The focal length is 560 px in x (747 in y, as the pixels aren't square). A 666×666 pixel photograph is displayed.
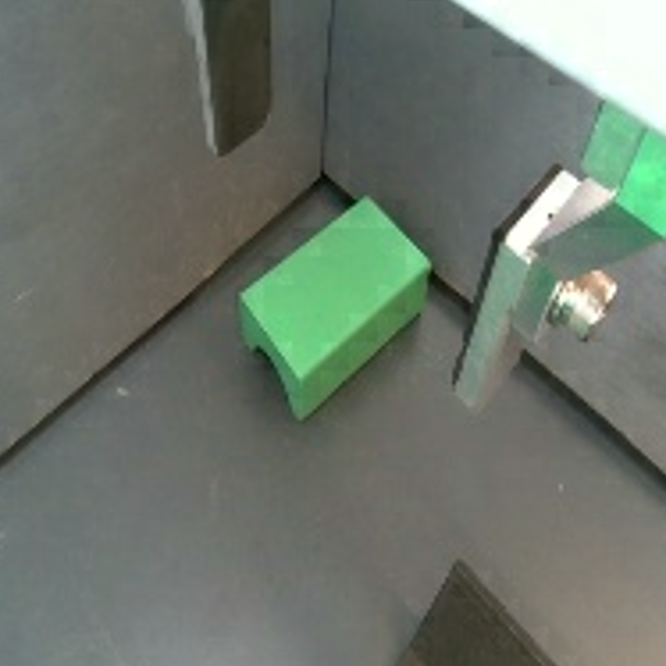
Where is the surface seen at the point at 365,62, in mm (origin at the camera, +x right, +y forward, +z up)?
(22, 395, 143)

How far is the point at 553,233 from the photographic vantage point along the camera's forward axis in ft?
0.35

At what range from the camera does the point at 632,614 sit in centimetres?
27.8

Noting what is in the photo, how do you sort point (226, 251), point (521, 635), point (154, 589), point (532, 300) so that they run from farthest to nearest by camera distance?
point (226, 251), point (154, 589), point (521, 635), point (532, 300)

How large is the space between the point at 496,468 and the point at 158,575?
187mm

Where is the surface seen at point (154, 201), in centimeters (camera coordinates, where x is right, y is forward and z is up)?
(-11.0, 34.1, 6.1)

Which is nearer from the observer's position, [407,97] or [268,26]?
[268,26]

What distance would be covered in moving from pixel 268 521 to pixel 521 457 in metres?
0.14

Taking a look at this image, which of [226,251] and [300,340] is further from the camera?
[226,251]

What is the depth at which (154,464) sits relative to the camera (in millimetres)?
307

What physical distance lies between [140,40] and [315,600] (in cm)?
26.2

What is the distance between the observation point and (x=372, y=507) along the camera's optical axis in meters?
0.30

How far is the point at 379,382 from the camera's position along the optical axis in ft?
1.11

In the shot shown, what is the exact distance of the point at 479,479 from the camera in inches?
12.21

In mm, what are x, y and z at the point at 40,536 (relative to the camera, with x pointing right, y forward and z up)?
(-155, 286, -81)

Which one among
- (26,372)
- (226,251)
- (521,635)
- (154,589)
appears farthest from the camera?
(226,251)

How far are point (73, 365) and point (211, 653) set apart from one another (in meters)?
0.15

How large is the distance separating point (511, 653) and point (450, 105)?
9.75 inches

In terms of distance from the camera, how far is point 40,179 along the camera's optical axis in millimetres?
305

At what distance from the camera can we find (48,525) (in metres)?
0.29

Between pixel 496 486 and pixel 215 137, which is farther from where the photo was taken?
pixel 496 486

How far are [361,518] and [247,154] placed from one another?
0.20 metres

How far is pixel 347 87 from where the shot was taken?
0.40 metres
